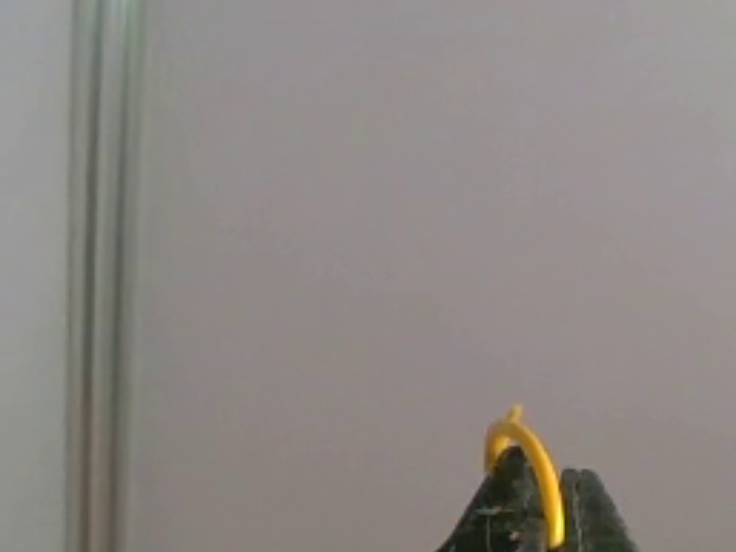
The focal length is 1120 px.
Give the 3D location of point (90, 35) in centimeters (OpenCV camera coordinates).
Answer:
(-19.2, -16.9, 84.4)

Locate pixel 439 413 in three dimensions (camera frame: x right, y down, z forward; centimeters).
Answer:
(5.2, 9.8, 79.3)

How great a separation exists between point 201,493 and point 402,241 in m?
0.268

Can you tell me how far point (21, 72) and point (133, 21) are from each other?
0.089m

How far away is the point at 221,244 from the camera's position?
2.790 feet

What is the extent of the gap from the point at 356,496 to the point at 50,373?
0.249 metres

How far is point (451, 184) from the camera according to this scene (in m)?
0.765

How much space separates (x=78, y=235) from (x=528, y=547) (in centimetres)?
80.0

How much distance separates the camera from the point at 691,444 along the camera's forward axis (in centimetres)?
71.5

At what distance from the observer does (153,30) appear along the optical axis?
2.783ft

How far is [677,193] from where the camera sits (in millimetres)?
699

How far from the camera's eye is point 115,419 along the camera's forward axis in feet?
2.981

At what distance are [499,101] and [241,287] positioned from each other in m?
0.241

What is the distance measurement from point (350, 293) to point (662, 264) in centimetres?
22.6

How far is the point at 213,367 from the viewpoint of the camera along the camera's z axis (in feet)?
2.853

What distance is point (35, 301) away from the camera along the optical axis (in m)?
0.854

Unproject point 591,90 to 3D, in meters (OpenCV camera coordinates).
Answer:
(0.144, -0.119, 0.715)

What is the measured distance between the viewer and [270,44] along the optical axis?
80.9 cm
